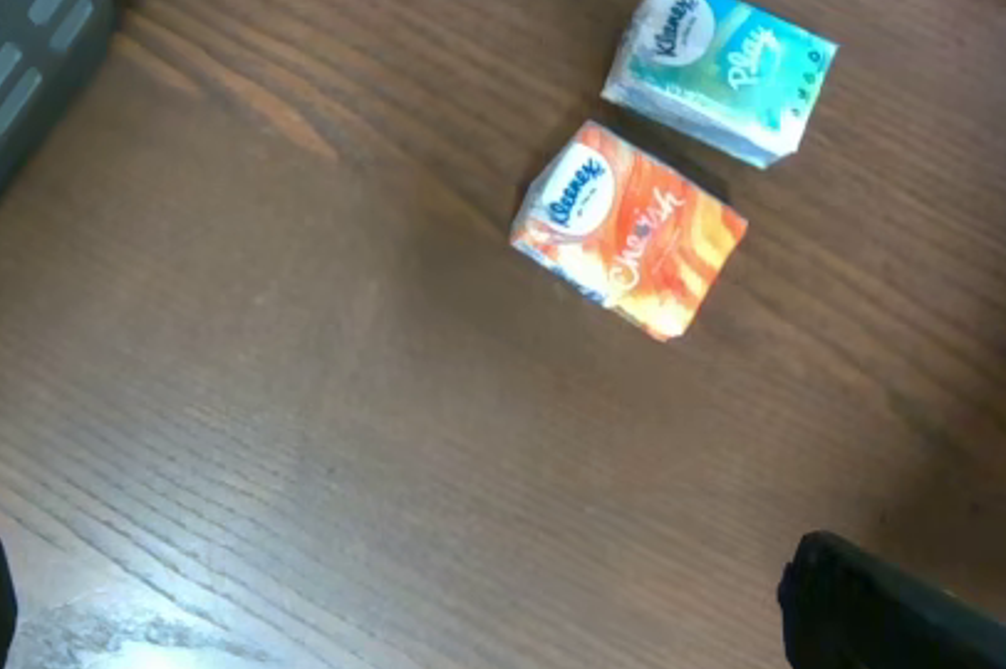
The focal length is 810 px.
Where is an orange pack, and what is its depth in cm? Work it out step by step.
Pixel: (623, 229)
Edge pixels: (542, 179), (713, 284)
Apparent size = √((713 − 542)² + (284 − 179)²) = 201 px
Real size ≈ 7.4 cm
Distance = focal length × real size / apparent size = 810 × 7.4 / 201 = 29.8 cm
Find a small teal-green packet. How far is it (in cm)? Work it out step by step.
Pixel: (722, 68)
Edge pixels: (631, 30), (809, 110)
Apparent size = √((809 − 631)² + (110 − 30)²) = 195 px
Real size ≈ 7.4 cm
Distance = focal length × real size / apparent size = 810 × 7.4 / 195 = 30.7 cm
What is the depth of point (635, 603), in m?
0.306
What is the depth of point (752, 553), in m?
0.310
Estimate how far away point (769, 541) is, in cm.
31.1
